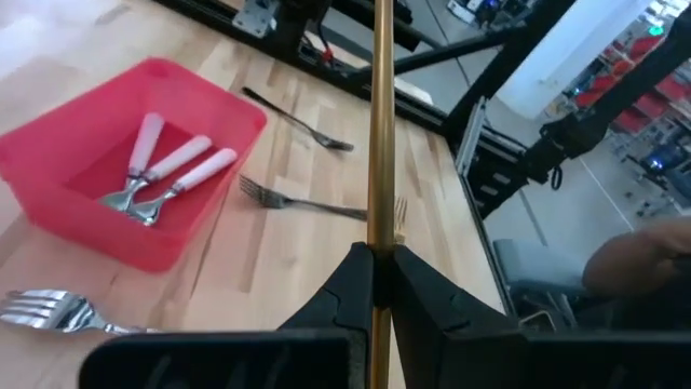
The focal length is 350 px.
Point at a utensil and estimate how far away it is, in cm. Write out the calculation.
Position in the image: (54, 309)
Edge pixels: (77, 330), (81, 296)
Span in pixels = sqrt((81 - 77)^2 + (330 - 296)^2) = 34 px
True span: about 2.1 cm
Depth = focal length * true span / span in pixels = 350 * 2.1 / 34 = 21.6 cm
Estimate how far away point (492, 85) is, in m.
0.63
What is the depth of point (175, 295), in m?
0.27
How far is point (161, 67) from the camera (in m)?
0.34
